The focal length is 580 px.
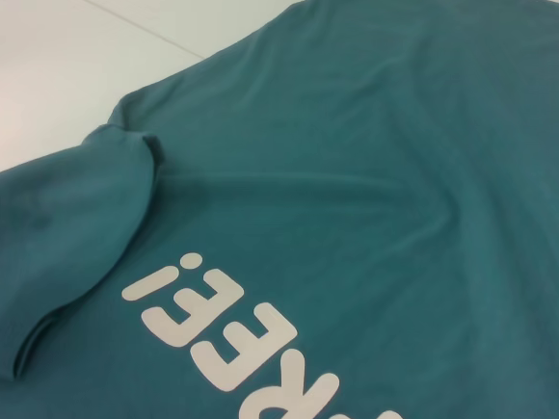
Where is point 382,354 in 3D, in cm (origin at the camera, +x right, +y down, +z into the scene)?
(5.3, 7.6, 30.3)

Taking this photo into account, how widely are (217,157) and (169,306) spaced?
0.458 ft

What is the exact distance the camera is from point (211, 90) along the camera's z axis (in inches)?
20.21

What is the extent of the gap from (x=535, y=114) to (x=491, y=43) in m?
0.11

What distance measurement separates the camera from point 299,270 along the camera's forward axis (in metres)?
0.35

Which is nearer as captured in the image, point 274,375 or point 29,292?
point 274,375

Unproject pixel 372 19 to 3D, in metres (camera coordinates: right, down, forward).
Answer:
(0.093, -0.189, 0.586)

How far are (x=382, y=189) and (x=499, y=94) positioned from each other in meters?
0.15

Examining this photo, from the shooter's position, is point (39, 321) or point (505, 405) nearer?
point (505, 405)

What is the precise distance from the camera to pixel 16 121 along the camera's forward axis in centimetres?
50.1

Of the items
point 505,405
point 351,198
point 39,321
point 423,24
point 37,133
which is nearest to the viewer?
point 505,405

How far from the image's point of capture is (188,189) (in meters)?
0.41

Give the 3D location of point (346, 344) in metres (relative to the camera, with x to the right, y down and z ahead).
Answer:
(0.036, 0.072, 0.310)

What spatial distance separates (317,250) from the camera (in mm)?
362

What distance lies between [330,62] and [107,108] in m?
0.20

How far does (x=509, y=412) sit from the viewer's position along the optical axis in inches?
10.76

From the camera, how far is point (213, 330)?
0.32 m

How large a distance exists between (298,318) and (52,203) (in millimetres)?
194

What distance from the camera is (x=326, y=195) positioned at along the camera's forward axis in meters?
0.40

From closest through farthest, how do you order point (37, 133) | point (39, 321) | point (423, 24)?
point (39, 321), point (37, 133), point (423, 24)

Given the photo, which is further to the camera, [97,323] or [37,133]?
[37,133]

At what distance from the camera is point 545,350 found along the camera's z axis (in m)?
0.30

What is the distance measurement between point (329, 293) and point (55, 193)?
0.21 metres
